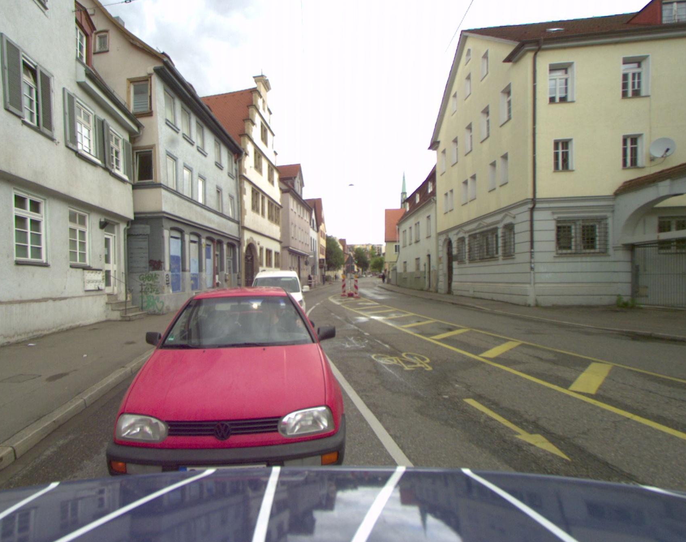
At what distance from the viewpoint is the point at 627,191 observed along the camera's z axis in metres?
16.9

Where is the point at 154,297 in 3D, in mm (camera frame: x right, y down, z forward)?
(-7312, 1027, 13072)

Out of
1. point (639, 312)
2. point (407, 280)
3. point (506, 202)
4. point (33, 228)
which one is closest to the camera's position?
point (33, 228)

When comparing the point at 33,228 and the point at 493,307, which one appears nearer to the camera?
the point at 33,228

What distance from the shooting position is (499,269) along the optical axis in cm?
1991

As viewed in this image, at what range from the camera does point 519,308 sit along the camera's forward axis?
17639 mm

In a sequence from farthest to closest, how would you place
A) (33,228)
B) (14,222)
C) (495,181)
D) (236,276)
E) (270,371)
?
1. (236,276)
2. (495,181)
3. (33,228)
4. (14,222)
5. (270,371)

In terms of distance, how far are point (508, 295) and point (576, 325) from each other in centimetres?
594

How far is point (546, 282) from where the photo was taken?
17355 millimetres

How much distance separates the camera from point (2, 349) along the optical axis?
20.7 ft

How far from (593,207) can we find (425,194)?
19518 mm

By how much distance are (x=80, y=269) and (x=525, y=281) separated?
17.3 meters

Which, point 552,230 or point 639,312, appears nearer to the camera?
point 639,312

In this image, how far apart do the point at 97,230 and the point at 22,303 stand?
3.93 m

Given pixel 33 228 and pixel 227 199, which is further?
pixel 227 199

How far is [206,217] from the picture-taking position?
698 inches

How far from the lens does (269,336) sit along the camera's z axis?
412 centimetres

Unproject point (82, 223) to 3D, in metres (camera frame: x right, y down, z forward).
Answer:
(-7.77, -1.43, 9.79)

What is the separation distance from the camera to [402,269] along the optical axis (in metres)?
42.5

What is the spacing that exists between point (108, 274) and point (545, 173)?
17611mm

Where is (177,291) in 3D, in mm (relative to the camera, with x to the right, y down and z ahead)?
(-7077, 838, 14547)

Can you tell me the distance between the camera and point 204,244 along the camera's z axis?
56.4 ft

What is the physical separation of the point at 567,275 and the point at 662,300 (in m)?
3.69
